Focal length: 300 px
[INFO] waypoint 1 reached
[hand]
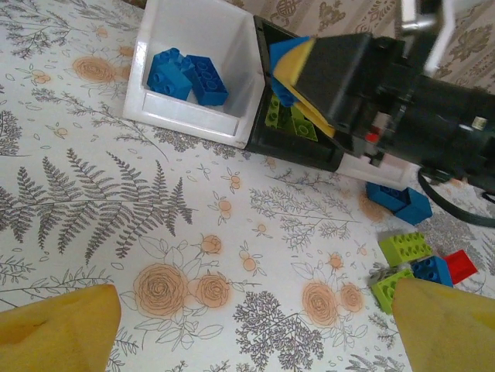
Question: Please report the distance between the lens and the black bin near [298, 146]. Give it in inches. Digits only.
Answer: 13.2

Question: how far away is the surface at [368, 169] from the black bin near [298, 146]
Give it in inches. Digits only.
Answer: 4.1

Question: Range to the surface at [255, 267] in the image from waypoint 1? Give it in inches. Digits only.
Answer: 10.7

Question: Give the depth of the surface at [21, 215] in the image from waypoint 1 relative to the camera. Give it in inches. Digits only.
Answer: 8.2

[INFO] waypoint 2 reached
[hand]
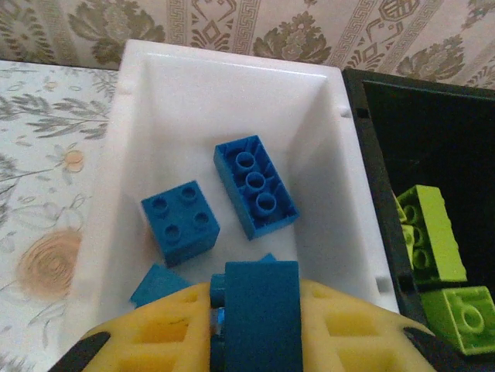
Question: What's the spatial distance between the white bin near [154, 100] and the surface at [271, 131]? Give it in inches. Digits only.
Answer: 3.0

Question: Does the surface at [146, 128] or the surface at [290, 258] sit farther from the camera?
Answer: surface at [290, 258]

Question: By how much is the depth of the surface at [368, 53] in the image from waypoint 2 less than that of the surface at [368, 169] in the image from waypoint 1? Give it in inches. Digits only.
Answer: 4.2

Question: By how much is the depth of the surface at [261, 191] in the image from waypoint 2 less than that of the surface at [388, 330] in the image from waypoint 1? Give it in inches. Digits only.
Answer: 4.5

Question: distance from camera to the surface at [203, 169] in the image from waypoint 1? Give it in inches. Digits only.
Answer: 12.0

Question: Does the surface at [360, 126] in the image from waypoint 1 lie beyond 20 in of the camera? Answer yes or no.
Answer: no

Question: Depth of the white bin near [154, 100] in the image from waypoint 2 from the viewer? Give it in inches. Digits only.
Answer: 6.9

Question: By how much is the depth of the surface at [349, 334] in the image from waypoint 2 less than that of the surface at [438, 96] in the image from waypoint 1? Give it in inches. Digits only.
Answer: 4.2

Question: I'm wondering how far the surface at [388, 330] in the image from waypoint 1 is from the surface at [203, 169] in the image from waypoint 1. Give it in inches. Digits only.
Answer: 9.7

